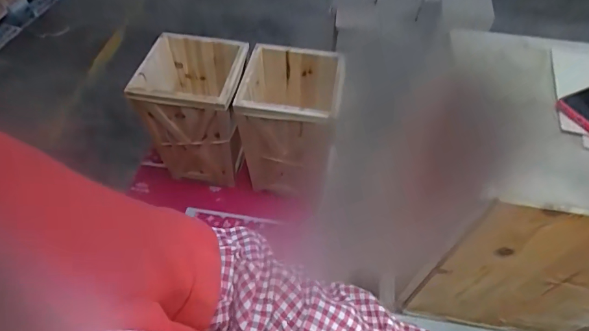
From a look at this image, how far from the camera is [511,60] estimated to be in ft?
1.611

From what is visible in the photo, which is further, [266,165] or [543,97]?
[266,165]

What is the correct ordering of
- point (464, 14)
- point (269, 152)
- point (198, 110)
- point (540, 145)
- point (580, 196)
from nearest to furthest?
point (580, 196) → point (540, 145) → point (198, 110) → point (269, 152) → point (464, 14)

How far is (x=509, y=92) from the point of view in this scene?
504mm

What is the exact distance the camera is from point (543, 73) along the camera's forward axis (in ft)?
1.556

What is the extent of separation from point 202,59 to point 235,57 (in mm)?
114

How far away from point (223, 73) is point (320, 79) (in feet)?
0.917

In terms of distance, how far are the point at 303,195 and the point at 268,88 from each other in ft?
1.087

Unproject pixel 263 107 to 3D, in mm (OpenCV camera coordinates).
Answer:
(-72, -134, 847)

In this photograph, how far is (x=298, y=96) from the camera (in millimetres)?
1081

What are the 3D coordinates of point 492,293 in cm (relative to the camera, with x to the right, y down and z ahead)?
(30.4, 19.6, 56.4)

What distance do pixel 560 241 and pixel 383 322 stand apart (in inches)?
10.43

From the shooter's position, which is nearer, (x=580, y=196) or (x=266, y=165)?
(x=580, y=196)

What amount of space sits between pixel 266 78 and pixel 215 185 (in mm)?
399

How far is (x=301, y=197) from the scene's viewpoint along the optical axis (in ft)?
3.672

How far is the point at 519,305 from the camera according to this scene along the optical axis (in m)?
0.586

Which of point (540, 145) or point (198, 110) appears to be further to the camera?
point (198, 110)

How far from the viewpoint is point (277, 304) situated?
0.298 meters

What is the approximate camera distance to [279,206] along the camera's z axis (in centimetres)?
120.5

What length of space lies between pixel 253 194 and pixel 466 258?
2.616 ft

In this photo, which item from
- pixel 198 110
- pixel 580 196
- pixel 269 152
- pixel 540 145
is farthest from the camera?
pixel 269 152

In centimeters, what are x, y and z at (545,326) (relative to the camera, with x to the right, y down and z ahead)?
(43.4, 27.8, 63.7)

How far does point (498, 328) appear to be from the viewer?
0.657 metres
